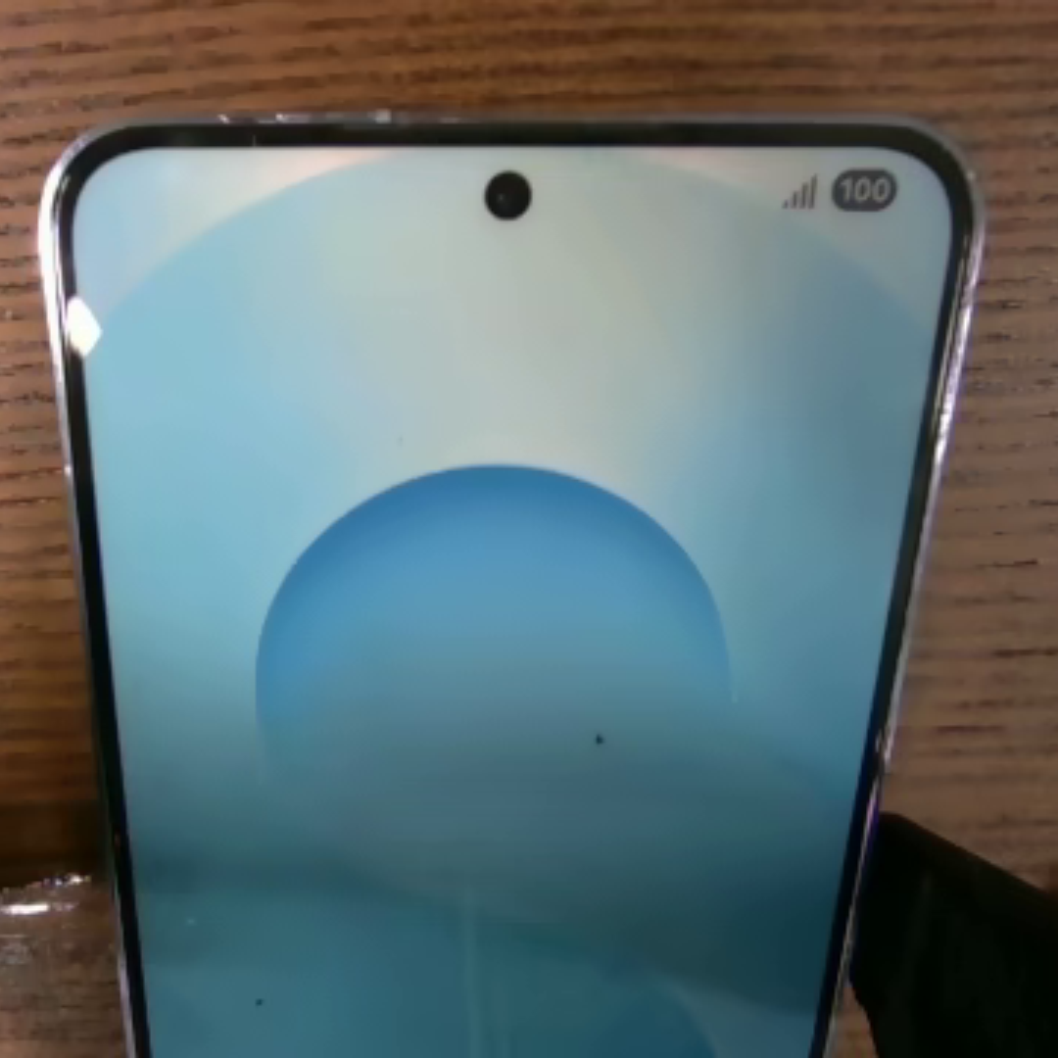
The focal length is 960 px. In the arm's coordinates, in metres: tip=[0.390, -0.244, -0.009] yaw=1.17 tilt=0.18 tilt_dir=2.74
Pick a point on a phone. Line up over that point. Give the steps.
Phone: pixel (512, 648)
Where the gripper would land: (382, 868)
Error right in the image ≈ 0.012 m
Error up in the image ≈ 0.026 m
Image right, in the arm's axes = (cos(yaw), sin(yaw)) = (cos(1.17), sin(1.17)) = (0.390, 0.921)
Image up, in the arm's axes = (-sin(yaw), cos(yaw)) = (-0.921, 0.390)
Move = error right × image right + error up × image up = 0.012 × (0.390, 0.921) + 0.026 × (-0.921, 0.390) = (-0.019, 0.021) m
New position = tip + move = (0.390, -0.244) + (-0.019, 0.021) = (0.371, -0.223) m
Distance to move = √((-0.019)² + 0.021²) = 0.028 m
Lined up before the move (within 0.02 m)? 0.028 ≥ 0.02, so no
